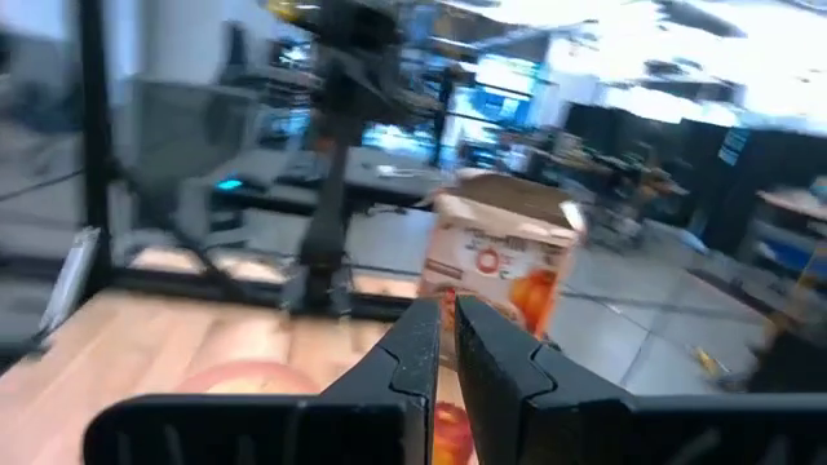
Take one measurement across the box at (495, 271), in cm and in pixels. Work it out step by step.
Actual size ≈ 20.4 cm
Edges: (426, 260), (558, 282)
Size in the image = sqrt((558 - 426)^2 + (282 - 260)^2) = 134 px
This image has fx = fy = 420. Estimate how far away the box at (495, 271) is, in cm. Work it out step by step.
Depth = focal length * actual size / size in the image = 420 * 20.4 / 134 = 63.9 cm
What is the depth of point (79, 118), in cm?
60.2
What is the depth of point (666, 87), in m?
4.73
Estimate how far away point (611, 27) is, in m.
4.75
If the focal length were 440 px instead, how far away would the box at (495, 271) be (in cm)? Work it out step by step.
Depth = focal length * actual size / size in the image = 440 * 20.4 / 134 = 67.0 cm
